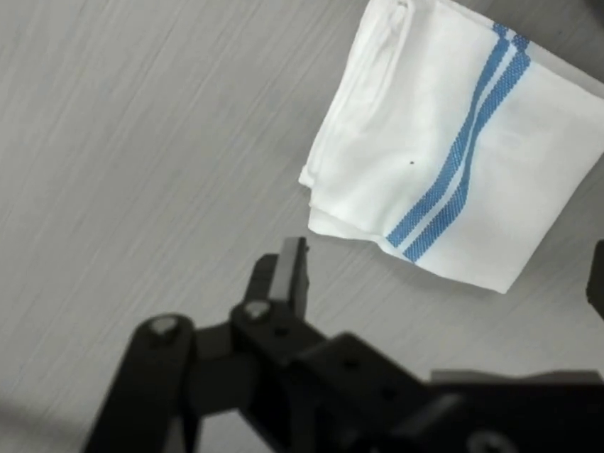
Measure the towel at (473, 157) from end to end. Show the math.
Real span ≈ 15.9 cm
Edge pixels: (335, 94), (566, 200)
Span in pixels = sqrt((566 - 335)^2 + (200 - 94)^2) = 254 px
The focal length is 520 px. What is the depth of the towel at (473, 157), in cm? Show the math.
Depth = focal length * real span / span in pixels = 520 * 15.9 / 254 = 32.6 cm
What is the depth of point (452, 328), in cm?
40.5
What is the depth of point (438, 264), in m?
0.34
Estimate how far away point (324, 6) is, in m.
0.29
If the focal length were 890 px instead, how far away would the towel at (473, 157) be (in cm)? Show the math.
Depth = focal length * real span / span in pixels = 890 * 15.9 / 254 = 55.7 cm
